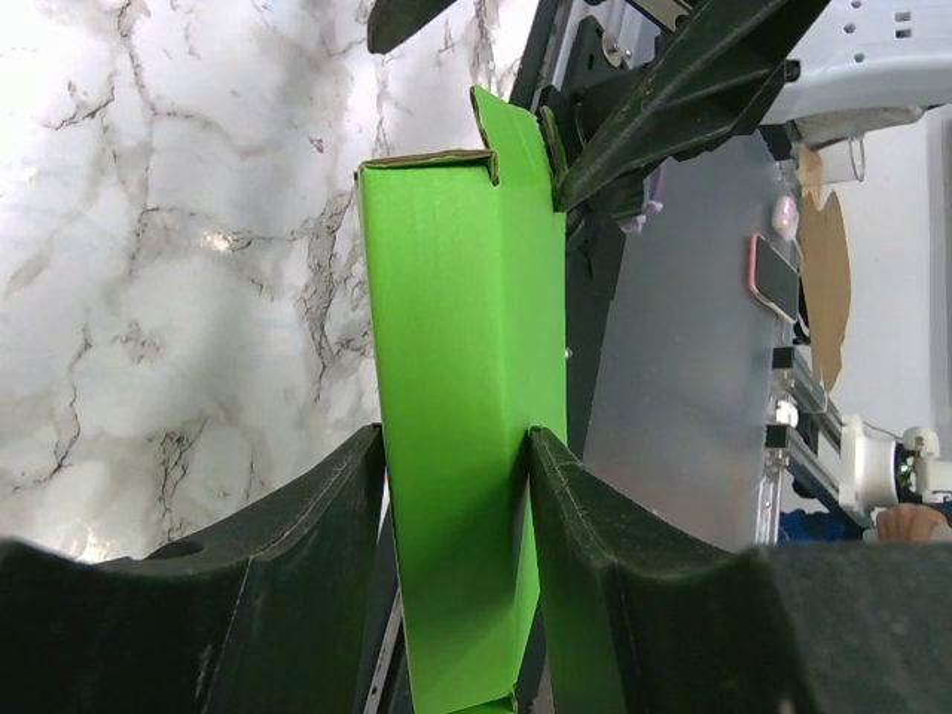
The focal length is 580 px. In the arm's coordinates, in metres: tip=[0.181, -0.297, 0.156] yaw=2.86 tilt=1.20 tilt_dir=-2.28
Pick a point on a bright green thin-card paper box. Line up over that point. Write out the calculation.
Bright green thin-card paper box: pixel (464, 231)
Where the gripper would land: (224, 441)
Gap right in the image: about -0.028 m, after correcting for the viewing angle (in raw pixels, the point is right of the landing spot)
Gap up in the image: about 0.040 m
Image right, in the arm's axes = (cos(yaw), sin(yaw)) = (cos(2.86), sin(2.86)) = (-0.961, 0.278)
Image up, in the arm's axes = (-sin(yaw), cos(yaw)) = (-0.278, -0.961)
Move = gap right * image right + gap up * image up = -0.028 * (-0.961, 0.278) + 0.040 * (-0.278, -0.961) = (0.016, -0.046) m
Goal = tip + move = (0.181, -0.297) + (0.016, -0.046) = (0.197, -0.343) m
Distance to move = sqrt(0.016^2 + (-0.046)^2) = 0.049 m
Lined up before the move (within 0.02 m)? 0.049 >= 0.02, so no
